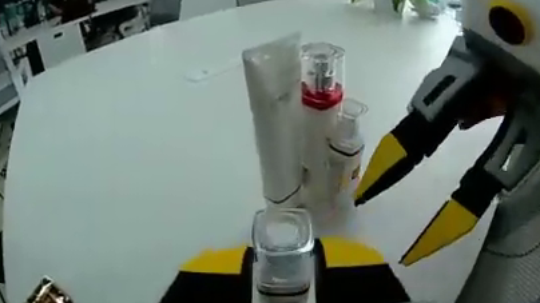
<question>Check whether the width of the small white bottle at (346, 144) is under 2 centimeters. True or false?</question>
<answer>false</answer>
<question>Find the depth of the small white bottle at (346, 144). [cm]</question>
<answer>24.5</answer>
